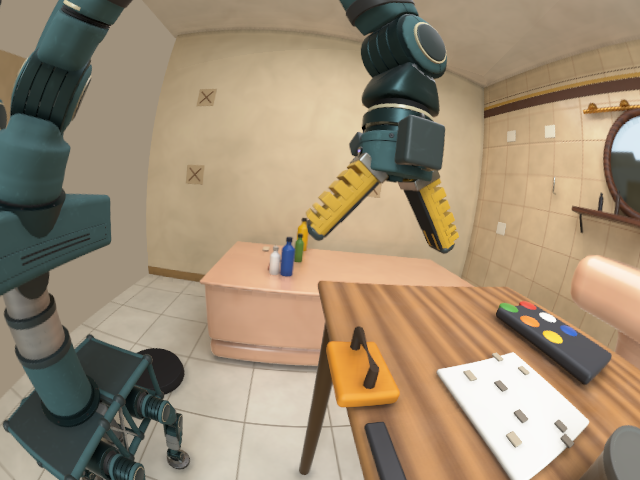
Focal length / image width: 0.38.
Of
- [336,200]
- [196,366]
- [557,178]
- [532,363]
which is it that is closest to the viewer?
[336,200]

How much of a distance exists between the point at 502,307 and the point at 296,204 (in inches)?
75.74

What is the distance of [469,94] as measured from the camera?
203.6cm

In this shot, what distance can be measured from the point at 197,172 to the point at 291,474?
2.28 metres

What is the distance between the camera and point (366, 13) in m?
0.15

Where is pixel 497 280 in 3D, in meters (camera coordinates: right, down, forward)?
(1.743, 0.398, 1.919)

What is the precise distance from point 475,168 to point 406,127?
2.77 meters

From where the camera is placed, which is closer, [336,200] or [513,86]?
[336,200]

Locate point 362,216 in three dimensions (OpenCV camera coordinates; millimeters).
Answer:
(396, -219, 2230)

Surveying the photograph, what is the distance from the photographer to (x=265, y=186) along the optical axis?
2.08m

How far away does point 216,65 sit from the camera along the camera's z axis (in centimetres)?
175.3

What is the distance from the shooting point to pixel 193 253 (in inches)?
84.32

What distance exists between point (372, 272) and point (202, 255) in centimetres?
159.1

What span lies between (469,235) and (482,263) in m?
0.38

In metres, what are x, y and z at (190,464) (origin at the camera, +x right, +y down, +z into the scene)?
(-0.503, 0.871, 0.554)

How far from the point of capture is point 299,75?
1872 mm

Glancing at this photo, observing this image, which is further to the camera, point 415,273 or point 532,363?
point 415,273

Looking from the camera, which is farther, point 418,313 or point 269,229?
point 269,229

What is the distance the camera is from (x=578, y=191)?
1041mm

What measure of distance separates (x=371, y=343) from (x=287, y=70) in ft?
7.69

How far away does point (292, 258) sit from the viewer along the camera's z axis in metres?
1.32

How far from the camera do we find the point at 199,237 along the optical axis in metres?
2.12

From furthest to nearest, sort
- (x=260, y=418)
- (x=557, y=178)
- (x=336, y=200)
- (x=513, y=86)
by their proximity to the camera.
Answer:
(x=513, y=86), (x=557, y=178), (x=260, y=418), (x=336, y=200)
